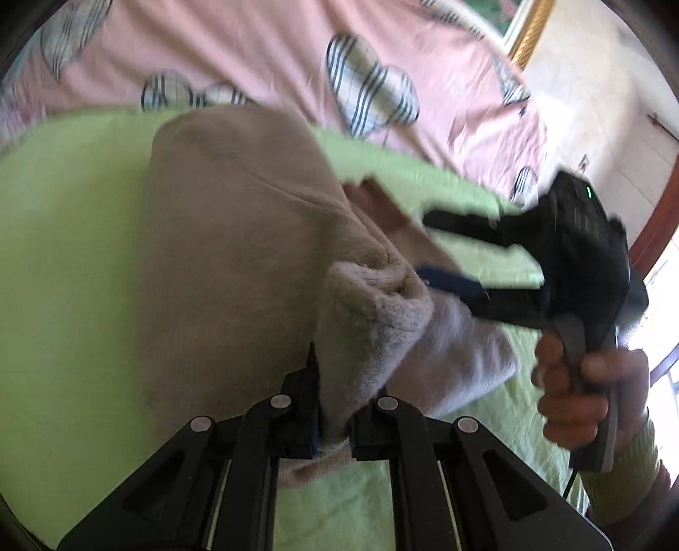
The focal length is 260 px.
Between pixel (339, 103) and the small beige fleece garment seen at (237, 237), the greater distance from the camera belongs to pixel (339, 103).
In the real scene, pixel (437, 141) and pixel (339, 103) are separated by 21.2 cm, point to point.
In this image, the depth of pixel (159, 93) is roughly 25.0 cm.
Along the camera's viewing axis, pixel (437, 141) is 43.6 cm out.
